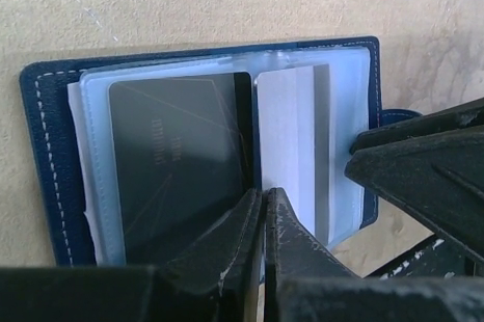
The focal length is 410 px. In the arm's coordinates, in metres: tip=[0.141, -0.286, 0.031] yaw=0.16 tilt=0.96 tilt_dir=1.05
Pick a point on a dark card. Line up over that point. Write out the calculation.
Dark card: at (182, 130)
Where the gripper would land: (232, 185)
Gap right in the image ≈ -0.027 m
Gap up in the image ≈ 0.027 m
Image right, in the arm's axes = (cos(yaw), sin(yaw)) = (cos(0.16), sin(0.16)) = (0.987, 0.159)
Image up, in the arm's axes = (-sin(yaw), cos(yaw)) = (-0.159, 0.987)
Move = gap right × image right + gap up × image up = -0.027 × (0.987, 0.159) + 0.027 × (-0.159, 0.987) = (-0.031, 0.022) m
New position = tip + move = (0.141, -0.286) + (-0.031, 0.022) = (0.110, -0.264) m
Length of the move = √((-0.031)² + 0.022²) = 0.038 m
Already lined up (within 0.02 m)? 0.038 ≥ 0.02, so no
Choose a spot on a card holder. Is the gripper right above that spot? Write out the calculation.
Card holder: at (46, 79)
Where the gripper would land: (232, 185)
Gap right in the image ≈ -0.065 m
Gap up in the image ≈ 0.043 m
Image right, in the arm's axes = (cos(yaw), sin(yaw)) = (cos(0.16), sin(0.16)) = (0.987, 0.159)
Image up, in the arm's axes = (-sin(yaw), cos(yaw)) = (-0.159, 0.987)
Move = gap right × image right + gap up × image up = -0.065 × (0.987, 0.159) + 0.043 × (-0.159, 0.987) = (-0.071, 0.032) m
New position = tip + move = (0.141, -0.286) + (-0.071, 0.032) = (0.070, -0.254) m
Length of the move = √((-0.071)² + 0.032²) = 0.078 m
Lined up (within 0.02 m)? 0.078 ≥ 0.02, so no
